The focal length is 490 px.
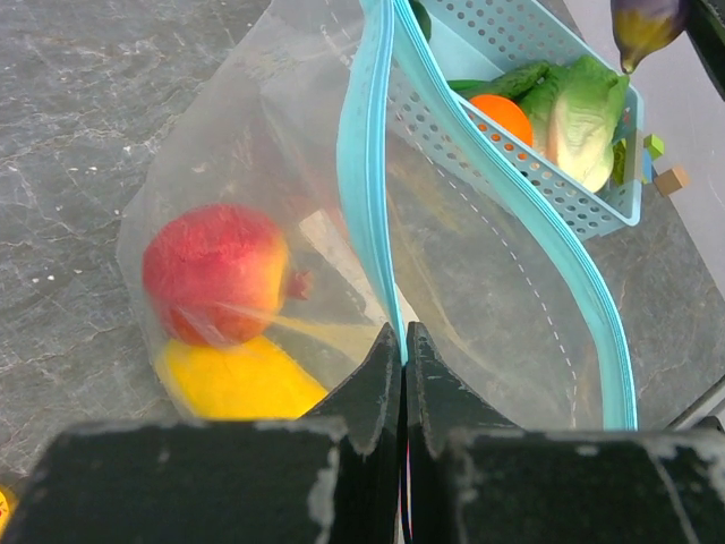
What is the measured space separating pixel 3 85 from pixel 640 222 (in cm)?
63.3

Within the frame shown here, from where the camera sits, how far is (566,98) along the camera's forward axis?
46.0 cm

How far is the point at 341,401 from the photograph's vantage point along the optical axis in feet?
0.29

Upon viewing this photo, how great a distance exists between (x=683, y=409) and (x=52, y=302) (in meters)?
0.58

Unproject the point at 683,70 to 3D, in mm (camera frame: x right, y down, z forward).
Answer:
(434, -272, 617)

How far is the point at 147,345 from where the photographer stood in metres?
0.31

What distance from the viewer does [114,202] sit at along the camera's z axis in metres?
0.33

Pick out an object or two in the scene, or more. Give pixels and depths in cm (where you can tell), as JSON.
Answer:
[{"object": "lettuce", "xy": [587, 108], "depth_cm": 45.5}, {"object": "zipper", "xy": [372, 170]}, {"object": "red fruit", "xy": [216, 272]}, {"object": "bag", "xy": [491, 283]}, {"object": "yellow mango", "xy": [236, 380]}]

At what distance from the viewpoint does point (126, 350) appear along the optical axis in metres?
0.30

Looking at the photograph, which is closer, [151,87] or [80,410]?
[80,410]

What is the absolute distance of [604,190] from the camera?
488mm

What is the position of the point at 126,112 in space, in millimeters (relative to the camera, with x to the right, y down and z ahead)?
(-163, -111, 357)

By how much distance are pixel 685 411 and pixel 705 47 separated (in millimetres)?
385

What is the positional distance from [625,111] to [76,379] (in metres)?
0.57

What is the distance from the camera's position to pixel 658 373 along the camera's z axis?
0.50 m

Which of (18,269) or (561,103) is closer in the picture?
(18,269)

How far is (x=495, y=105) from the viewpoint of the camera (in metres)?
0.42

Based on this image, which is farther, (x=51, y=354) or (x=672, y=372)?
(x=672, y=372)
